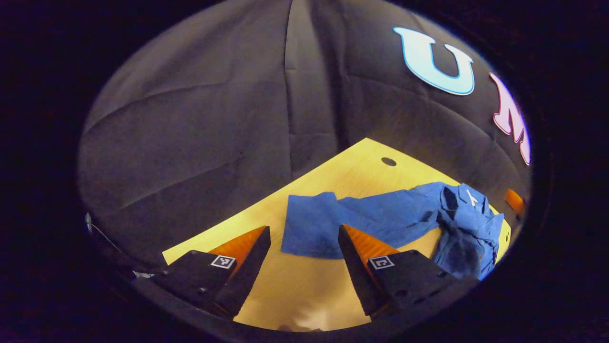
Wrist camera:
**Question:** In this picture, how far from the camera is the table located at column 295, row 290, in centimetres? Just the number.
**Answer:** 13.9

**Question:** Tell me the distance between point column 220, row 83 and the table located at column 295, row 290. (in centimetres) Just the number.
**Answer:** 66.5

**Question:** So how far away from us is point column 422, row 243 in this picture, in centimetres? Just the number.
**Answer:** 18.5

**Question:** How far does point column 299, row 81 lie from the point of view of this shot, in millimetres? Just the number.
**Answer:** 543

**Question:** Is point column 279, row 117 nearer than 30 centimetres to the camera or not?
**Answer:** Nope

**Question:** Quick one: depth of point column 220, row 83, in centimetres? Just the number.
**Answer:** 39.2

